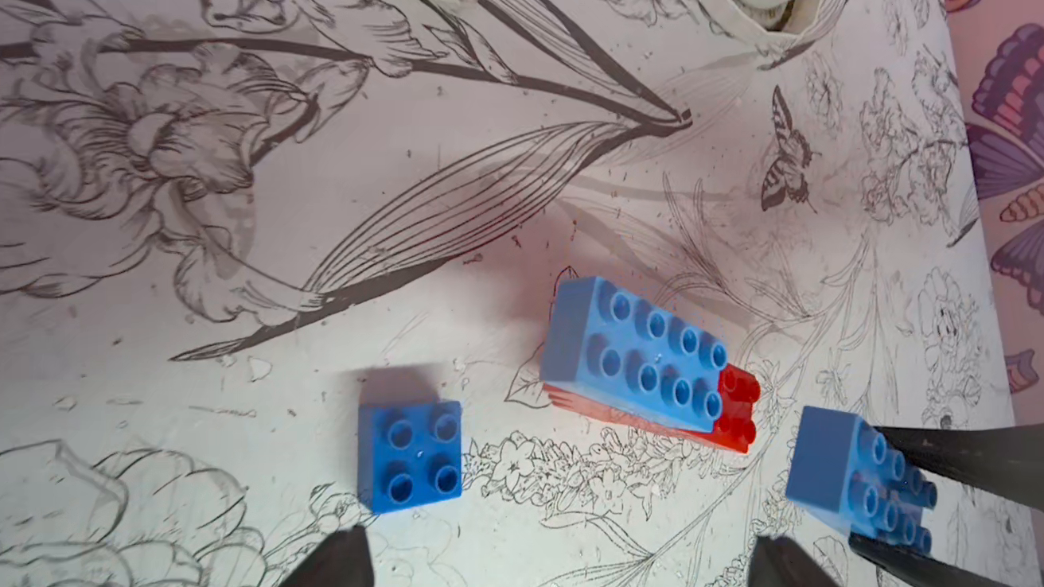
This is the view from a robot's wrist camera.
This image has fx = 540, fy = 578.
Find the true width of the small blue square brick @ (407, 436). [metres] 0.034
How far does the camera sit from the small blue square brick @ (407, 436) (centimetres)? 18.0
